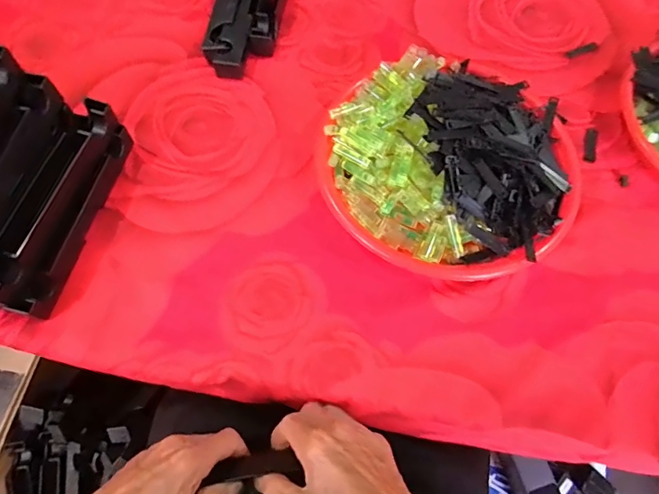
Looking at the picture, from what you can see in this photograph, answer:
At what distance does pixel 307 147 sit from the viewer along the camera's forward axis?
462 mm

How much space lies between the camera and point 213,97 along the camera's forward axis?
0.494 metres

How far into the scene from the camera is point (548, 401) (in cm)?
36.0

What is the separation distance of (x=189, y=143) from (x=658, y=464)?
0.513 metres

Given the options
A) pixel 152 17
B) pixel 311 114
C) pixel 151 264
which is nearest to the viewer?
pixel 151 264

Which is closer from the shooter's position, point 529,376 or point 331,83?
point 529,376

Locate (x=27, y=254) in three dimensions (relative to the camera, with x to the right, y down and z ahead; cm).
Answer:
(-24.6, 0.6, 35.8)

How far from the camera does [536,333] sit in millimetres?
389

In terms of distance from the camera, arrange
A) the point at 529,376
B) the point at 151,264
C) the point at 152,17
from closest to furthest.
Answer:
the point at 529,376
the point at 151,264
the point at 152,17

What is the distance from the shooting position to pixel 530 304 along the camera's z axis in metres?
0.399

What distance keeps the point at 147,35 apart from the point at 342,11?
9.54 inches

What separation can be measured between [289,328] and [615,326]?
0.287m

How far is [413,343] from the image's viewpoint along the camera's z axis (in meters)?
0.379

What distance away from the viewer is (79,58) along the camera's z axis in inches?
19.83

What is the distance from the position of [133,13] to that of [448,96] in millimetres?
401

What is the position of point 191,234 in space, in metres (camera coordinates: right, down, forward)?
(-0.135, -0.012, 0.427)

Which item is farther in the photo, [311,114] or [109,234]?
[311,114]

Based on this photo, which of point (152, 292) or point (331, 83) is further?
point (331, 83)

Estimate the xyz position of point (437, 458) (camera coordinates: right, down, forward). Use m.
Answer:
(0.102, 0.201, 0.417)

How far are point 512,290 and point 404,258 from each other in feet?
0.337

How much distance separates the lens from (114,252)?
16.22 inches

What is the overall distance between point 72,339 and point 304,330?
0.657 feet

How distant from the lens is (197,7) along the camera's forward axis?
0.555m
